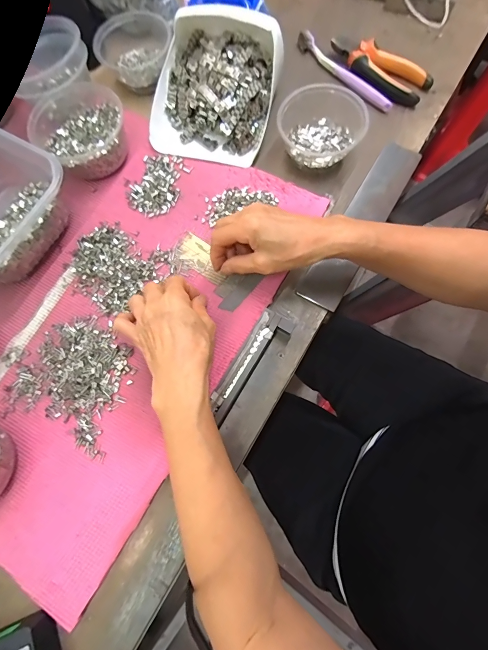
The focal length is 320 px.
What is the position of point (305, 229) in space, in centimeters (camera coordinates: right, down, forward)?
(5.8, -9.1, 30.8)

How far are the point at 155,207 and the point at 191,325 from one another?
199mm

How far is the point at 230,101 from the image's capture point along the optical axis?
406mm

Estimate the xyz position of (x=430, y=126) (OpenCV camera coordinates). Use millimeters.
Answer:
(252, -270, 437)

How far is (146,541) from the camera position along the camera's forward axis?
326mm

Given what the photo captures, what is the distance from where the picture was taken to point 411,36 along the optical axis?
475 millimetres

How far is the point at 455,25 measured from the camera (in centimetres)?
47.5

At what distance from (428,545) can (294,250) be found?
0.855ft

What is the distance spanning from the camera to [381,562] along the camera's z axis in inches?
10.48

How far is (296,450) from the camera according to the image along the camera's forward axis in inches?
20.19

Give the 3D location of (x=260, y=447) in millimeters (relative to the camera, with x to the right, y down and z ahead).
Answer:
(28, 202, 530)

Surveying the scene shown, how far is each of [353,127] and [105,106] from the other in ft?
1.055

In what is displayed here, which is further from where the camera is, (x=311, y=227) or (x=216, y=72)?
(x=216, y=72)

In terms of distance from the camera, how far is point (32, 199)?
40.0 cm

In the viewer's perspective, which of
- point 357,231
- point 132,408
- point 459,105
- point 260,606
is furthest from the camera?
point 459,105

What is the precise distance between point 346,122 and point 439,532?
45.3 centimetres

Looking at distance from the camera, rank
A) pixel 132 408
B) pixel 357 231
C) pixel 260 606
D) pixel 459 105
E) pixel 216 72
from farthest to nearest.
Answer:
1. pixel 459 105
2. pixel 216 72
3. pixel 132 408
4. pixel 357 231
5. pixel 260 606

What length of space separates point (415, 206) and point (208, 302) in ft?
2.493

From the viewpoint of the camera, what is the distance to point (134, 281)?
38.5cm

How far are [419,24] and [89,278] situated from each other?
23.34 inches

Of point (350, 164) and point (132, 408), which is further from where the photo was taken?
point (350, 164)

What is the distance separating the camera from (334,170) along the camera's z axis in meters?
0.422
